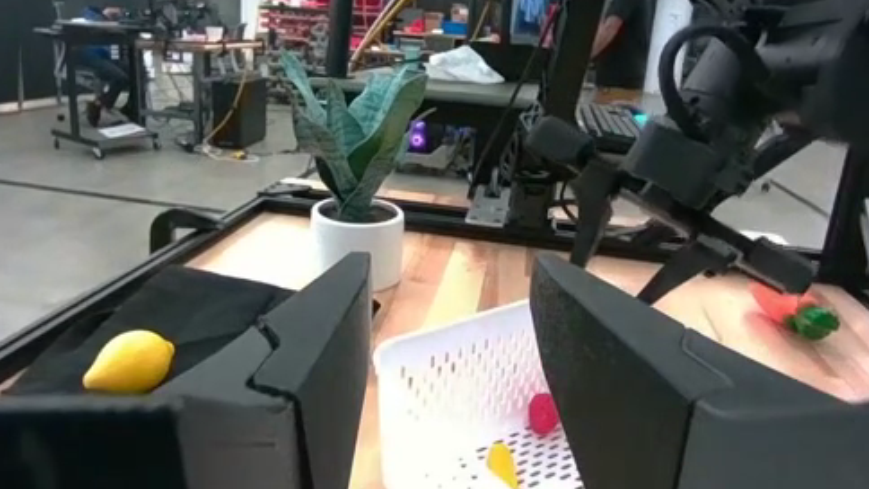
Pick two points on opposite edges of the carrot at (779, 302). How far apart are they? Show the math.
Real size: about 9.3 cm
Edges: (749, 286), (832, 330)
Size in the image = sqrt((832 - 749)^2 + (330 - 286)^2) = 94 px
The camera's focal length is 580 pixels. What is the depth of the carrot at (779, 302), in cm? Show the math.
Depth = focal length * real size / size in the image = 580 * 9.3 / 94 = 57.4 cm
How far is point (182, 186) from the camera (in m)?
3.555
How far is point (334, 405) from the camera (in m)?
0.074
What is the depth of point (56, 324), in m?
0.482
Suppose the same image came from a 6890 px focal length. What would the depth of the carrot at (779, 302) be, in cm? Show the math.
Depth = focal length * real size / size in the image = 6890 * 9.3 / 94 = 681.7 cm
